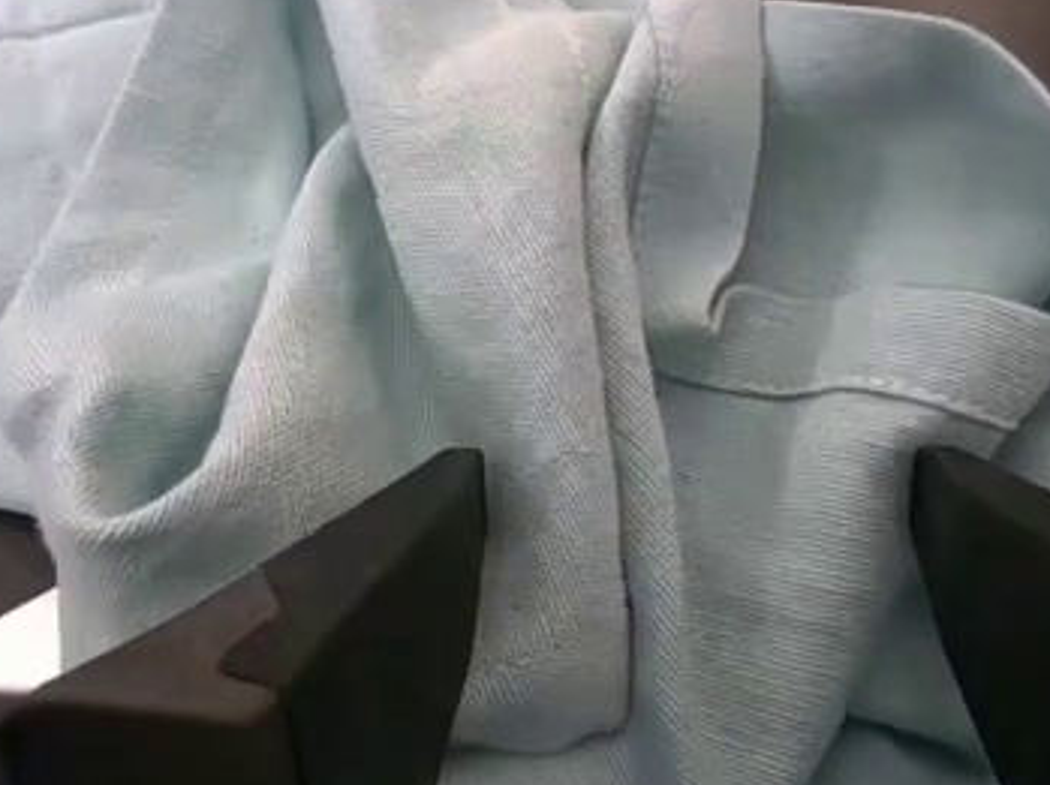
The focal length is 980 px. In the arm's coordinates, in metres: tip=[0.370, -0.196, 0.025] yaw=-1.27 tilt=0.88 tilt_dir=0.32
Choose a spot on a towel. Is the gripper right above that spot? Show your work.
Towel: at (546, 278)
Where the gripper would land: (698, 529)
Gap right in the image: about -0.017 m
Gap up in the image: about 0.022 m
Image right, in the arm's axes = (cos(yaw), sin(yaw)) = (cos(-1.27), sin(-1.27)) = (0.296, -0.955)
Image up, in the arm's axes = (-sin(yaw), cos(yaw)) = (0.955, 0.296)
Move = gap right * image right + gap up * image up = -0.017 * (0.296, -0.955) + 0.022 * (0.955, 0.296) = (0.016, 0.023) m
Target = tip + move = (0.370, -0.196) + (0.016, 0.023) = (0.386, -0.173) m
Distance to move = sqrt(0.016^2 + 0.023^2) = 0.028 m
Lined up (within 0.02 m)? 0.028 >= 0.02, so no
